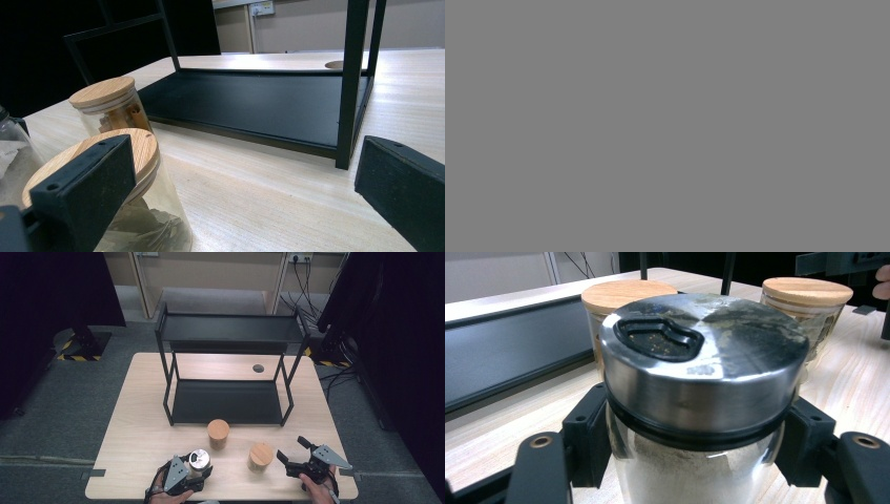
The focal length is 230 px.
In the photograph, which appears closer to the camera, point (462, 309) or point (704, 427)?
point (704, 427)

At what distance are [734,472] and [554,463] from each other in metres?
0.05

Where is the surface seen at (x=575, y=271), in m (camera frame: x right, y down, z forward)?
(-0.670, -0.781, 1.654)

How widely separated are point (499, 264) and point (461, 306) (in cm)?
122.5

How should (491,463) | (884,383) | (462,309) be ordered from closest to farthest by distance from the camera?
(491,463) → (884,383) → (462,309)

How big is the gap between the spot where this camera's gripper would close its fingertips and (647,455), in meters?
0.05

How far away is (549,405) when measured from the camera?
0.22 metres

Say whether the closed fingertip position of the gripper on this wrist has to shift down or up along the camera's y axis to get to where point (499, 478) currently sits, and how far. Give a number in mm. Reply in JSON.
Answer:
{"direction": "down", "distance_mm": 21}

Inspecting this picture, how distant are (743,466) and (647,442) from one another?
0.103 ft

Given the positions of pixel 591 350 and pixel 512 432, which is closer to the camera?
pixel 512 432

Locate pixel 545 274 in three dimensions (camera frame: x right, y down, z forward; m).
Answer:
(-0.839, -0.712, 1.552)

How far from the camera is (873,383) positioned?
26.0 cm

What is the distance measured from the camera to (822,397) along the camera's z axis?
23.9 centimetres

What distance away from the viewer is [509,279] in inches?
56.90

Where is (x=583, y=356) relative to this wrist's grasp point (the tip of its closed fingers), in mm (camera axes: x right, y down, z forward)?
(-117, -35, 175)

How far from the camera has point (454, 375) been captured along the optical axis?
0.25 meters

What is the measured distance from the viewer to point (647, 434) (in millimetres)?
67

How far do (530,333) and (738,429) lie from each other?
1.217 ft

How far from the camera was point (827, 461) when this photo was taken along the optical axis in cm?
7.2

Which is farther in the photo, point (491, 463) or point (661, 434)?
point (491, 463)

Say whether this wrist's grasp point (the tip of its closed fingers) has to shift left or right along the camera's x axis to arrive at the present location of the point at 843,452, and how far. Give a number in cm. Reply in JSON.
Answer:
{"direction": "right", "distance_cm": 4.0}

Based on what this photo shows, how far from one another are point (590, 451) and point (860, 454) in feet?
0.26

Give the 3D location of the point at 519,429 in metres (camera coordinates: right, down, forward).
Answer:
(-0.130, 0.044, 0.198)

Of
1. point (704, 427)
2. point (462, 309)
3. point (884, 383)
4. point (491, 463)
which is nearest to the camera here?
point (704, 427)

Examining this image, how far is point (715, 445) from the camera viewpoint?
6.5 centimetres

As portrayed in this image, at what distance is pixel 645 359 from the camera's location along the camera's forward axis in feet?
0.20

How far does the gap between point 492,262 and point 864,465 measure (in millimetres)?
1850
